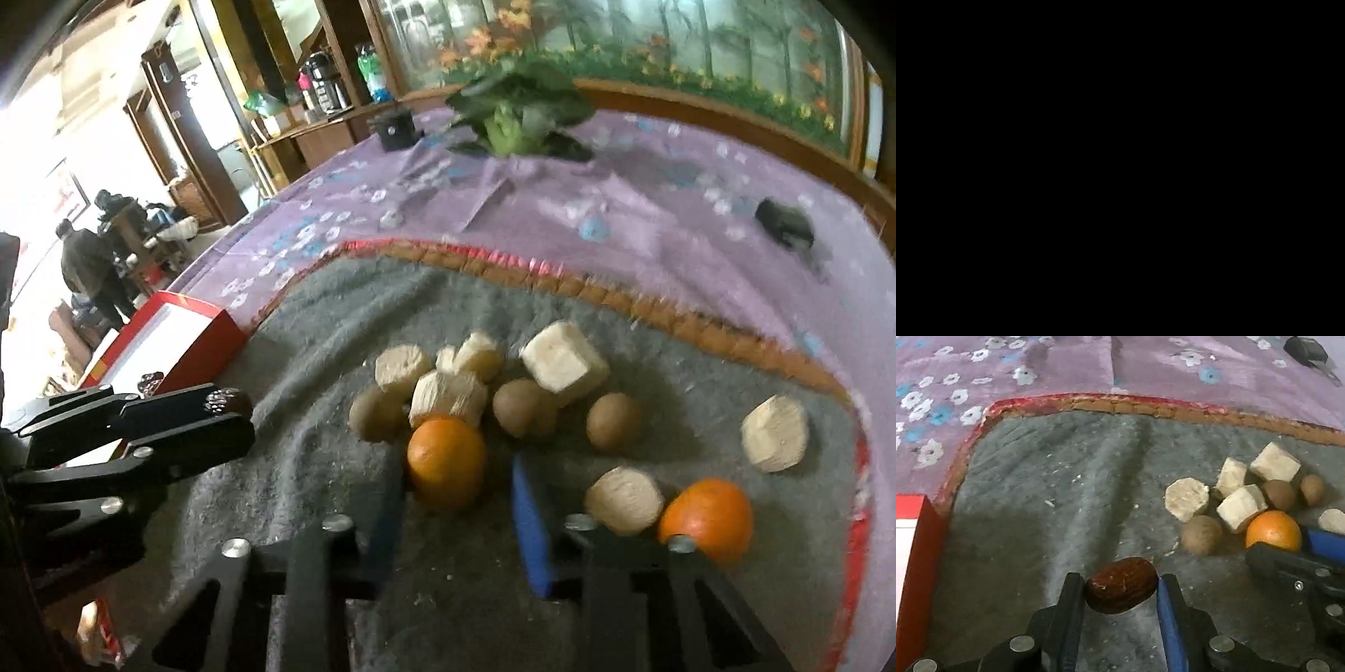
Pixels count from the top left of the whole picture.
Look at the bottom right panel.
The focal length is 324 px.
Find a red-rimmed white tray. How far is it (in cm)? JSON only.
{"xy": [913, 564], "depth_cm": 12.3}
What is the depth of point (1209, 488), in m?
0.198
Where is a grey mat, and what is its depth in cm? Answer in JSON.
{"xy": [1045, 501], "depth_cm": 18.2}
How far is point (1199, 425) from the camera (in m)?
0.225
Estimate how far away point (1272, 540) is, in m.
0.152
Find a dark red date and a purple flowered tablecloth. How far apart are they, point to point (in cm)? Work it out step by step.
Dark red date: pixel (1121, 593), depth ≈ 11.2 cm
Purple flowered tablecloth: pixel (1071, 359), depth ≈ 27.7 cm
Gap across the image ≈ 17.5 cm
Depth gap = 27.7 - 11.2 = 16.5 cm
Straight-line distance = √(gap across the image² + depth gap²) = √(17.5² + 16.5²) = 24.1 cm
